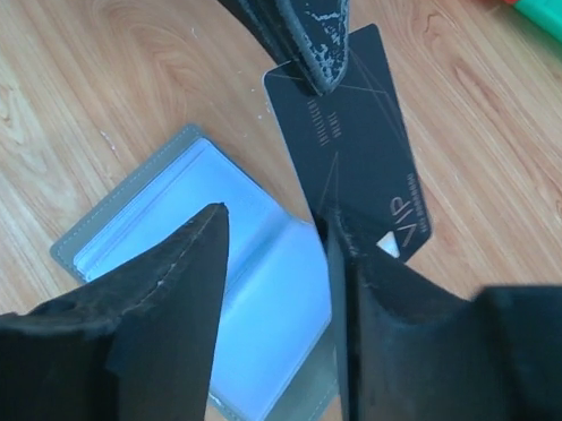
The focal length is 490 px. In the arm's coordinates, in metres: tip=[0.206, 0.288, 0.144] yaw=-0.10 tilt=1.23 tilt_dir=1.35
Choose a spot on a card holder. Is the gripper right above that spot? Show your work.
Card holder: at (274, 368)
Going straight down, the gripper lands at: (213, 267)
Offset right in the image ≈ 0.022 m
Offset up in the image ≈ -0.049 m
Image right, in the arm's axes = (cos(yaw), sin(yaw)) = (cos(-0.10), sin(-0.10)) = (0.995, -0.100)
Image up, in the arm's axes = (-sin(yaw), cos(yaw)) = (0.100, 0.995)
Move = offset right * image right + offset up * image up = 0.022 * (0.995, -0.100) + (-0.049) * (0.100, 0.995) = (0.017, -0.051) m
Target = tip + move = (0.206, 0.288) + (0.017, -0.051) = (0.223, 0.237) m
Distance to move = sqrt(0.017^2 + (-0.051)^2) = 0.054 m
Lined up (within 0.02 m)? 0.054 >= 0.02, so no
